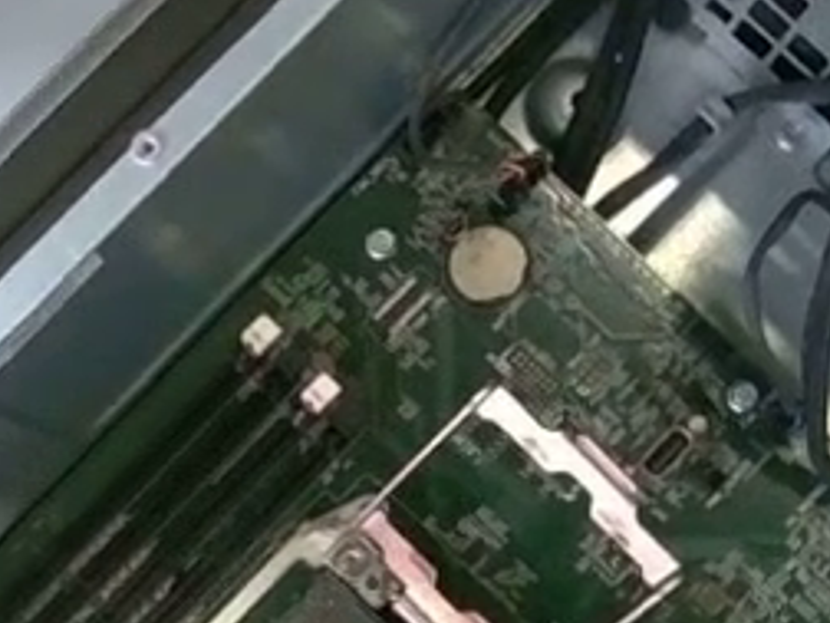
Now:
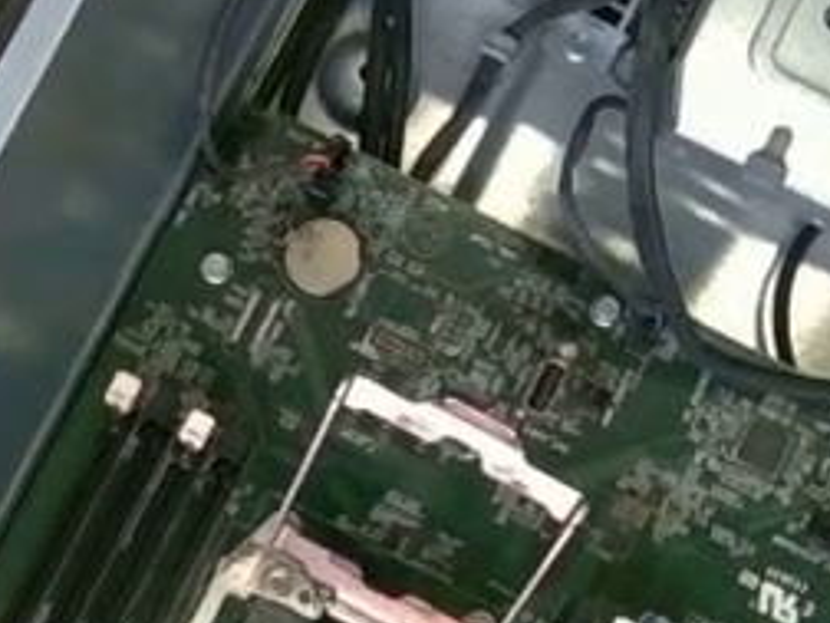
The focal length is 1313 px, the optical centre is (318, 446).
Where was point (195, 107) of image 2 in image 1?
[414, 84]
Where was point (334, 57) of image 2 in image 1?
[550, 75]
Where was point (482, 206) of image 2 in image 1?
[652, 261]
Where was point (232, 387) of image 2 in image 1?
[360, 363]
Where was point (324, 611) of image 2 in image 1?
[388, 602]
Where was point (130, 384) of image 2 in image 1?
[270, 329]
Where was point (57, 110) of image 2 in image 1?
[321, 47]
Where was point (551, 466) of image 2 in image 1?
[652, 530]
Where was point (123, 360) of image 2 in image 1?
[267, 305]
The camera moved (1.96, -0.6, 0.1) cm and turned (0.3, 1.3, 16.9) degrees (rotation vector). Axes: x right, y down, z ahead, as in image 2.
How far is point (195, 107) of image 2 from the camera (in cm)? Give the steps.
Match in image 1: (414, 84)
Lens distortion: small
Without the rotation = (414, 84) rotated by (-0.3, -1.3, -16.9) degrees = (276, 84)
Disparity in x = 276 - 195 = 81 px
Pixels from centre = 276 - 318 = -42 px
Depth = (focal length × move right - pixels from centre × move ahead) / disparity = (1313 × 1.96 - (-42) × 0.1) / 81 = (2573.48 - (-4.2)) / 81 = 2577.68 / 81 = 31.8 cm
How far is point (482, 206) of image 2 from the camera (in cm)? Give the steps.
Match in image 1: (652, 261)
Lens distortion: small
Without the rotation = (652, 261) rotated by (-0.3, -1.3, -16.9) degrees = (554, 185)
Disparity in x = 554 - 482 = 72 px
Pixels from centre = 554 - 318 = 236 px
Depth = (focal length × move right - pixels from centre × move ahead) / disparity = (1313 × 1.96 - 236 × 0.1) / 72 = (2573.48 - 23.6) / 72 = 2549.88 / 72 = 35.4 cm
